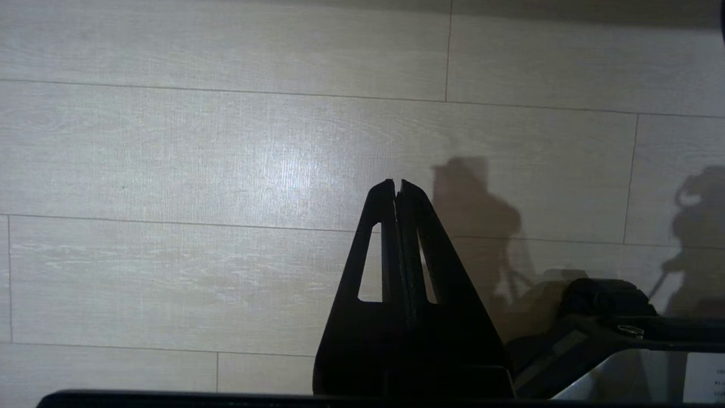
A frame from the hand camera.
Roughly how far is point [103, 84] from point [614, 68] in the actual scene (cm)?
about 74.5 centimetres
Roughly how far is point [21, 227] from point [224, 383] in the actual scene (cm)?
about 38.5 centimetres
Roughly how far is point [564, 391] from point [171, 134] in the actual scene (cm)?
about 57.4 centimetres
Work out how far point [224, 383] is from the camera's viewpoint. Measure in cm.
about 56.8 centimetres
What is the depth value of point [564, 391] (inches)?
about 12.5 inches
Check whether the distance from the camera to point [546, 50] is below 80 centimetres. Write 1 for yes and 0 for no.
1
